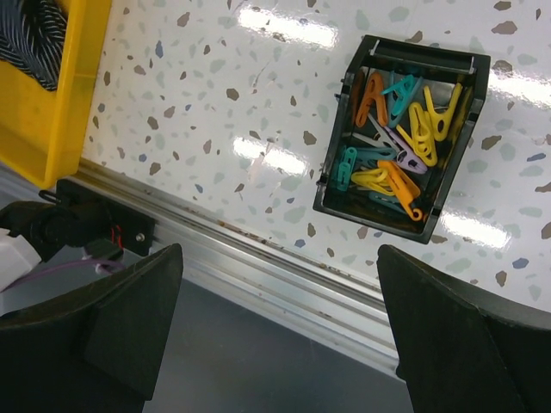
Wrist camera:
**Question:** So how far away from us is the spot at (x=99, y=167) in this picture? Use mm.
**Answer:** 548mm

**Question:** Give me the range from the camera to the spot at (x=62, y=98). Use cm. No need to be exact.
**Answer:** 45cm

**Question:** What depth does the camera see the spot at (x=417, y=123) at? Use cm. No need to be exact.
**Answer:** 35cm

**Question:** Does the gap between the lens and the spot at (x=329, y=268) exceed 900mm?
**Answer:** No

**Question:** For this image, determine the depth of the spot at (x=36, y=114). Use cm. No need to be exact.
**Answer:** 56cm

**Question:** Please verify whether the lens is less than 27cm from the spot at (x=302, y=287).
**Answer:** No

